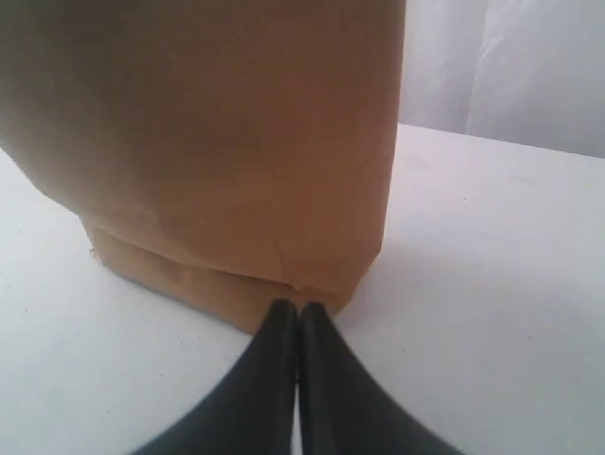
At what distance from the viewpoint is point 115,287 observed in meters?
0.411

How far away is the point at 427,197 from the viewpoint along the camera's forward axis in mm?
535

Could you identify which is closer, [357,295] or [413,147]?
[357,295]

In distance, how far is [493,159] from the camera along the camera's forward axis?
0.617 metres

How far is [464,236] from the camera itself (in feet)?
1.552

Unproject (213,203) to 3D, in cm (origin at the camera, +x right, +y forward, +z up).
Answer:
(-5.1, 27.7, 1.4)

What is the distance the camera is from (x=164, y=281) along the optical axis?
389 millimetres

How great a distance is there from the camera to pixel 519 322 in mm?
378

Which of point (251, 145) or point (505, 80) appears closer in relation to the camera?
point (251, 145)

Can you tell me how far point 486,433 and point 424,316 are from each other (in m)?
0.101

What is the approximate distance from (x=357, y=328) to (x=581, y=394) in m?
0.150

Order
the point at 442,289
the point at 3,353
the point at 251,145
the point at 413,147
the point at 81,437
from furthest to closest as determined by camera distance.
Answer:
the point at 413,147, the point at 442,289, the point at 3,353, the point at 81,437, the point at 251,145

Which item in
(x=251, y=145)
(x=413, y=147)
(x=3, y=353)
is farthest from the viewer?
(x=413, y=147)

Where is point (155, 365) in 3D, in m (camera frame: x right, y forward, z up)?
(-0.103, 0.342, -0.096)

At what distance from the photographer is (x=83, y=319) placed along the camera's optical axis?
37.9cm

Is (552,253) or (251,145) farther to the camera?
(552,253)

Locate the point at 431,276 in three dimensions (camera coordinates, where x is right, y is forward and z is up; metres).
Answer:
(0.112, 0.423, -0.042)

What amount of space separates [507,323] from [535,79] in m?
0.461

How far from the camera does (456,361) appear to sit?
13.61 inches

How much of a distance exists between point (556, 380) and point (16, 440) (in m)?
0.343

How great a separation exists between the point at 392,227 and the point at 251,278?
0.194 m

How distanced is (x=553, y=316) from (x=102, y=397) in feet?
1.094

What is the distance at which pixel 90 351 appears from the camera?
0.352m
